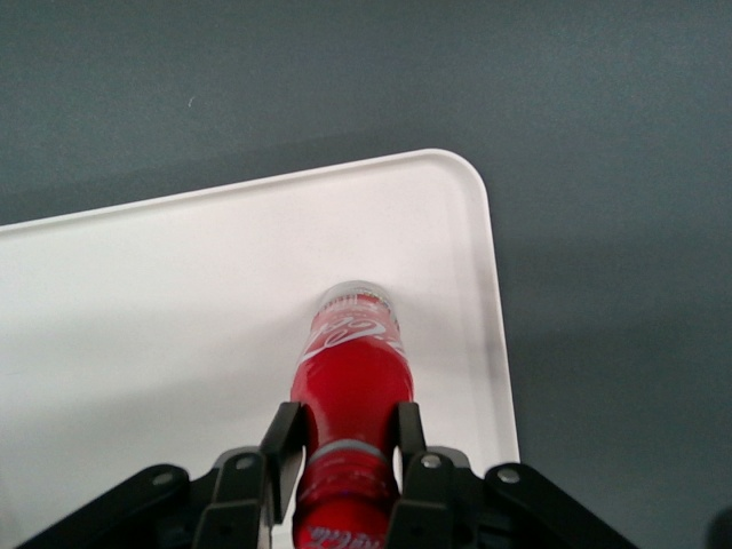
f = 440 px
Let me know the depth of the flat pinkish-beige tray at <150, 297>.
A. 0.53m B. 0.27m
B

What's the range from the camera to the small red plastic coke bottle at <345, 390>?
A. 1.32m B. 0.62m C. 0.14m D. 0.29m
C

What's the distance to the point at <422, 332> from the camera position?
A. 0.18m B. 0.28m
B

So how far away from us is the point at <661, 416> in this picture?
A. 0.31m B. 0.21m C. 0.15m D. 0.10m
A

nearer the camera? the point at <464, 469> or the point at <405, 399>
A. the point at <464, 469> B. the point at <405, 399>
A

